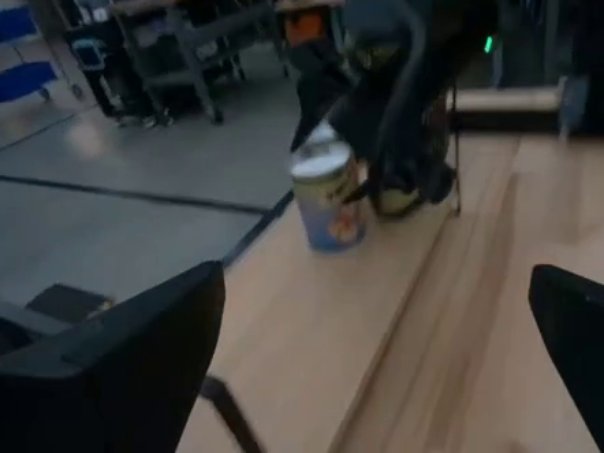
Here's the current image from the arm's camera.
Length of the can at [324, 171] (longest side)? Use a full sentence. The physical length of the can at [324, 171] comes to roughly 116 mm.
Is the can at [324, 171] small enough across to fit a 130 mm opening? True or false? true
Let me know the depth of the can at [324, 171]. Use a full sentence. The z-distance from the camera to the can at [324, 171] is 430 mm.
